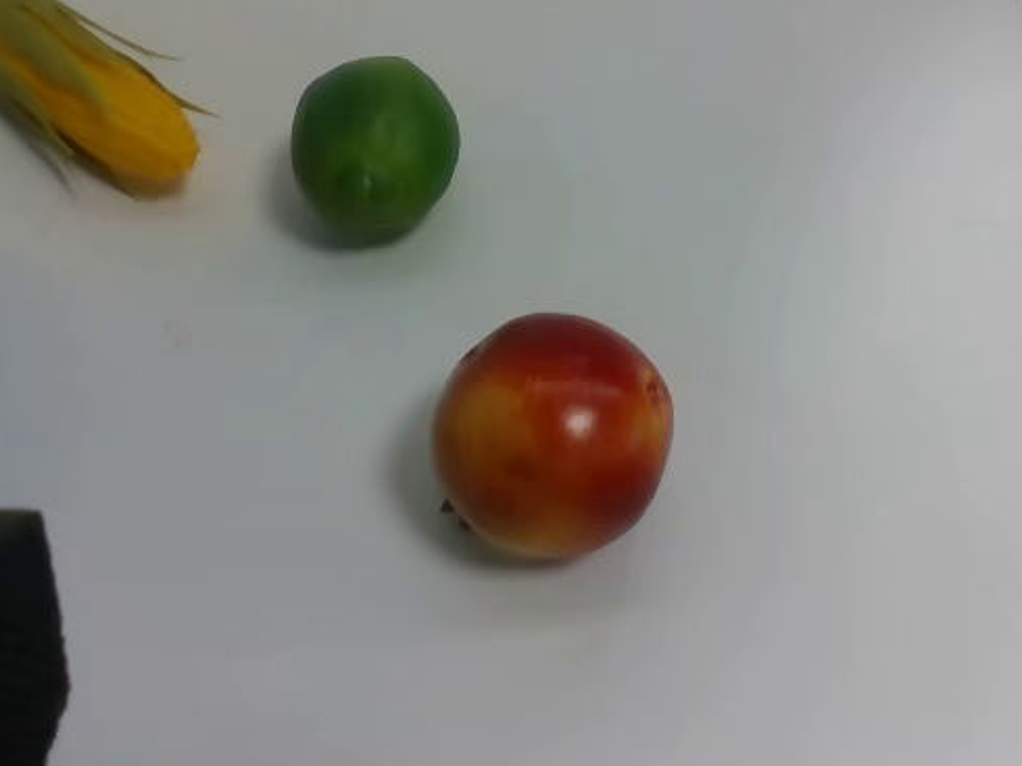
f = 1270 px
How far does the camera sit from the lime?
Answer: 0.477 m.
The lime width?
Answer: 0.066 m
